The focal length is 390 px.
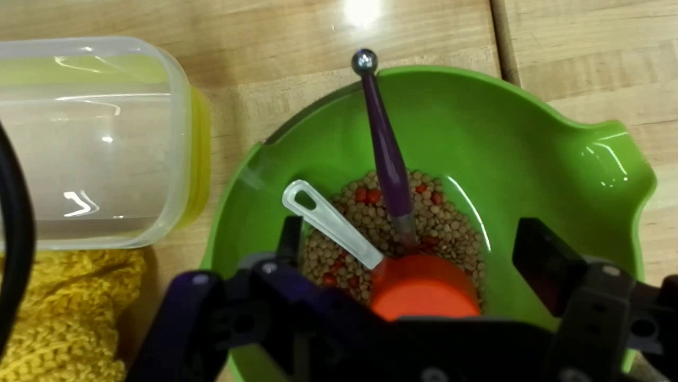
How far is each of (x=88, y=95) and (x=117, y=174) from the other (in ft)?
0.201

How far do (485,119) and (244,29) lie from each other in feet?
0.585

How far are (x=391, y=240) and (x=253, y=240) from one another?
0.086m

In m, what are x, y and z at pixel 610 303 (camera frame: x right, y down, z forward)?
(0.065, 0.027, 0.093)

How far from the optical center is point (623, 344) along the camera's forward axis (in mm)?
80

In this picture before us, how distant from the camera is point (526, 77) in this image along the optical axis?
0.258 metres

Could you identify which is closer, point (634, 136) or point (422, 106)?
point (422, 106)

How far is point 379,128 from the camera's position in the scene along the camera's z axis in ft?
0.592

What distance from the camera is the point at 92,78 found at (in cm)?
26.6

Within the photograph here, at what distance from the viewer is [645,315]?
11.0 centimetres

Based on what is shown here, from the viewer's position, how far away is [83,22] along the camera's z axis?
0.935 feet

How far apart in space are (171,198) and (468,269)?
0.579 ft

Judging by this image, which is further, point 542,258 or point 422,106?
point 422,106

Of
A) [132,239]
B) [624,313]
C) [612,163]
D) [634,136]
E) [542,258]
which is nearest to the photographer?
[624,313]

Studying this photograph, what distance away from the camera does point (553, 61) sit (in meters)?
0.257

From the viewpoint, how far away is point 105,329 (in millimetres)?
222

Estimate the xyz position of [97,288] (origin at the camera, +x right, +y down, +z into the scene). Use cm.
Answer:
(-14.4, 5.8, 23.1)

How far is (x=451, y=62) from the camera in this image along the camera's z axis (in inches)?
10.31

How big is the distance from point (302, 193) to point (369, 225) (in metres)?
0.047

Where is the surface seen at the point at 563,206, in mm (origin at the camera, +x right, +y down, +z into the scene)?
(115, 8, 200)

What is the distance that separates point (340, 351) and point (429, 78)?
0.134 m

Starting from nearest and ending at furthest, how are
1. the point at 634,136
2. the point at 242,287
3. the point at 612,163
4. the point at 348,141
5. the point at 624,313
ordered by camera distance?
1. the point at 624,313
2. the point at 242,287
3. the point at 612,163
4. the point at 348,141
5. the point at 634,136

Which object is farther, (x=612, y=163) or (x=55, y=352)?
(x=55, y=352)
